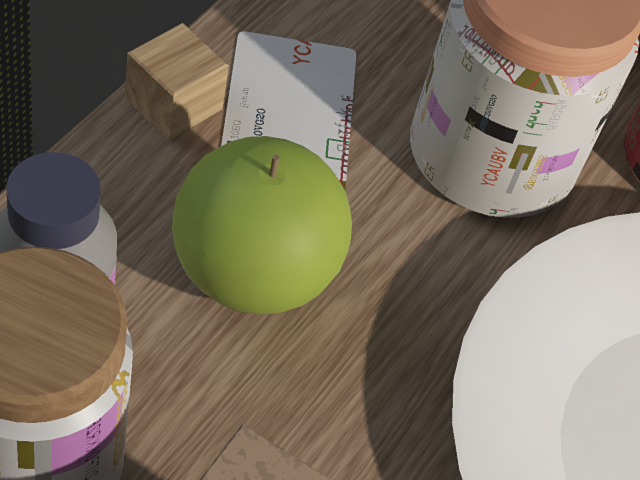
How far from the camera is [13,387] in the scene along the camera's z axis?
40.2 centimetres

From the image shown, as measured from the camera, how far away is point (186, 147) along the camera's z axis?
586 mm

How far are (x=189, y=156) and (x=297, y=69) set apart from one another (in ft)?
0.232

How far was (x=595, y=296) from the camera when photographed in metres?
0.559

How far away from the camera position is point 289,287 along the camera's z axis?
507mm

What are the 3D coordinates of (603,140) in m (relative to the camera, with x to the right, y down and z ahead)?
(0.127, -0.045, 0.624)

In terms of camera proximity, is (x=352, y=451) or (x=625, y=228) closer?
(x=352, y=451)

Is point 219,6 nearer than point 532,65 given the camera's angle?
No

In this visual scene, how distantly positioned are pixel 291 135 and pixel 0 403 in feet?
0.753

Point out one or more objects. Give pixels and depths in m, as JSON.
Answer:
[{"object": "cube", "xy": [175, 81], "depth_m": 0.567}]

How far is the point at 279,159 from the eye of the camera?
0.510 m

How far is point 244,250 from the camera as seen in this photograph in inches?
19.57

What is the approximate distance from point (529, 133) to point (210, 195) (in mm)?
128

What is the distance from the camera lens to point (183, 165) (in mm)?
580

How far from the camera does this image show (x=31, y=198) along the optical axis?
17.61 inches

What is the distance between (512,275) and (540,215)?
5.7cm

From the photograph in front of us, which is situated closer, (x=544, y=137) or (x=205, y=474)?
(x=205, y=474)

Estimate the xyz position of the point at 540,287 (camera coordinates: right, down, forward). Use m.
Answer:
(0.087, 0.019, 0.550)
